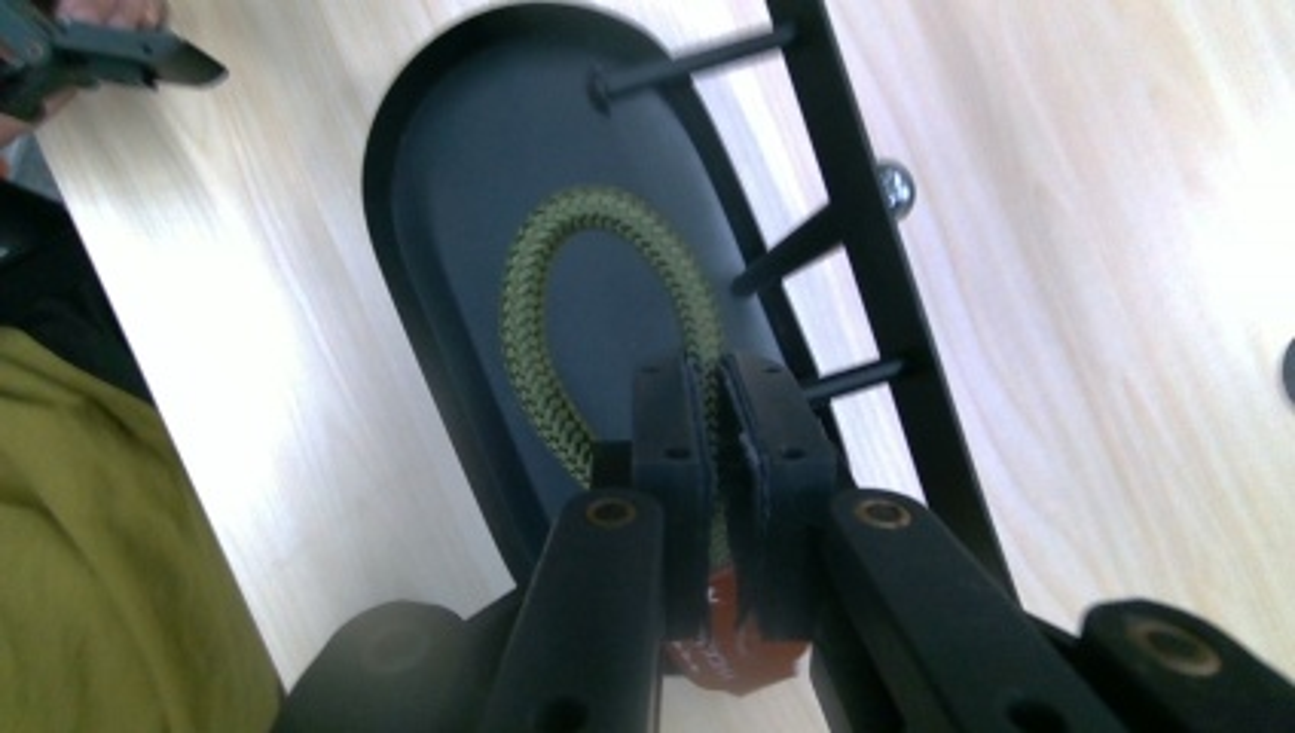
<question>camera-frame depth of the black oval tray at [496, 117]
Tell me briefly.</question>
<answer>About 11.8 in.</answer>
